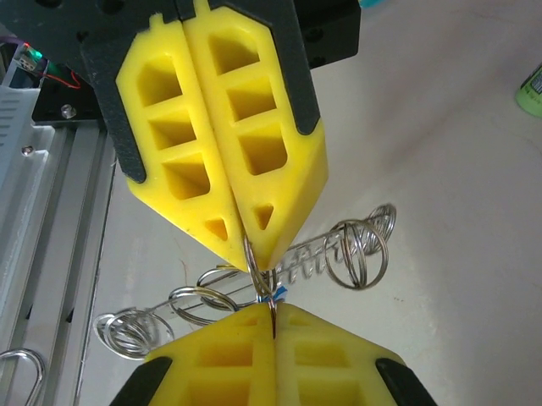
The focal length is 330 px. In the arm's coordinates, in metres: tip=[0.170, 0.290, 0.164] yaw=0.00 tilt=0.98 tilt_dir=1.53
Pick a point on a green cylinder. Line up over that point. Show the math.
Green cylinder: pixel (529, 93)
Spot straight below the gripper: (257, 361)
Error right in the image ≈ 0.276 m
Error up in the image ≈ 0.255 m
Image right, in the arm's axes = (cos(yaw), sin(yaw)) = (cos(0.00), sin(0.00)) = (1.000, 0.000)
Image up, in the arm's axes = (-sin(yaw), cos(yaw)) = (0.000, 1.000)
Move = error right * image right + error up * image up = 0.276 * (1.000, 0.000) + 0.255 * (0.000, 1.000) = (0.276, 0.255) m
New position = tip + move = (0.170, 0.290) + (0.276, 0.255) = (0.446, 0.545) m
Distance to move = sqrt(0.276^2 + 0.255^2) = 0.376 m
Lined up already (within 0.02 m)? 0.376 >= 0.02, so no
